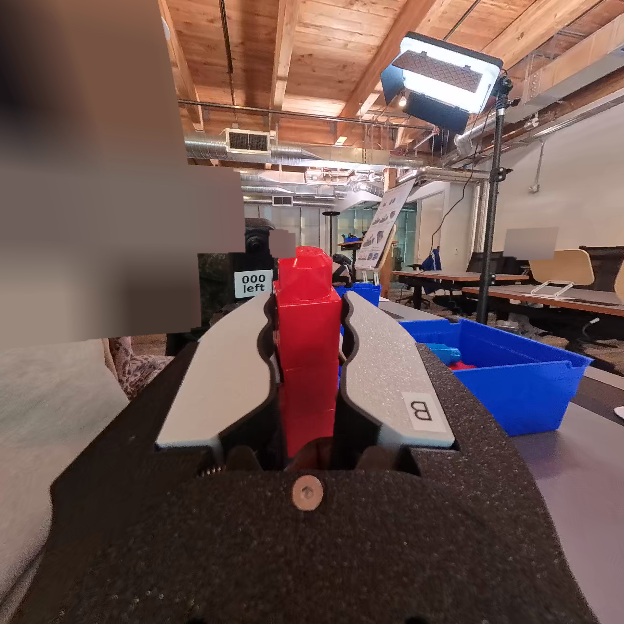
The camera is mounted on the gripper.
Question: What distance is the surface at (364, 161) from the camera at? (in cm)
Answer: 475.7

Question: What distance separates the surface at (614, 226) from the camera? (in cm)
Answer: 355.4

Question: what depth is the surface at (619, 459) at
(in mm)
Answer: 294

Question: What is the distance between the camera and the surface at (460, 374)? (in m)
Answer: 0.277

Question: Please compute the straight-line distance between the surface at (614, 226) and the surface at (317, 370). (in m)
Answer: 5.464

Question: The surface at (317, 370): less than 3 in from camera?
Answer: No.

